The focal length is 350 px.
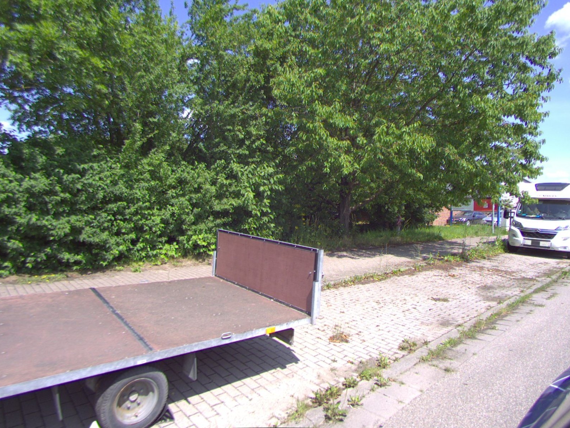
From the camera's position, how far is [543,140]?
9390mm

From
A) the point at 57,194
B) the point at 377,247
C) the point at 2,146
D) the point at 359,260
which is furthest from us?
the point at 377,247

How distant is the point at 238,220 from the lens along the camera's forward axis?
30.8ft

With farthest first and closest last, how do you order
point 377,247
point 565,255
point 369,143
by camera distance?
point 565,255 → point 377,247 → point 369,143

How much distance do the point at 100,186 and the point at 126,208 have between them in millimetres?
718

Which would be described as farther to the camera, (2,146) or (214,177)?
(214,177)

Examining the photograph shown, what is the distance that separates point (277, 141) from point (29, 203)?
7.51 m

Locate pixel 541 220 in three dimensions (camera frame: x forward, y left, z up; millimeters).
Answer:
(12937, -9201, -223)

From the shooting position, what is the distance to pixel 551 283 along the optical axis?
26.0 feet

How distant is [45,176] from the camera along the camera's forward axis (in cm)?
590

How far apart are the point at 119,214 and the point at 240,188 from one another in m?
2.72

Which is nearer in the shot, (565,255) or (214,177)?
(214,177)

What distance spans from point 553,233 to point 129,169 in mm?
13781

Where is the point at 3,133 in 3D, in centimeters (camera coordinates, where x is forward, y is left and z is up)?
(684, 556, 152)

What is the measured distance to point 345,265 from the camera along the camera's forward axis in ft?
27.7

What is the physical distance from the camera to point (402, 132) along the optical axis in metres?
8.21

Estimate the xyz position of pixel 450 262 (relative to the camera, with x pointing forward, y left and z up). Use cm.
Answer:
(999, -462, -130)

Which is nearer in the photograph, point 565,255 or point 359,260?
point 359,260

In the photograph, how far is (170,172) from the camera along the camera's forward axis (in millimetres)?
8276

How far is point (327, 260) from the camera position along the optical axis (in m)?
8.91

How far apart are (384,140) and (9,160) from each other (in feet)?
25.1

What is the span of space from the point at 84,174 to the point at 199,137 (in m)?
3.42

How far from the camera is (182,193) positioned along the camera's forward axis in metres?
8.30
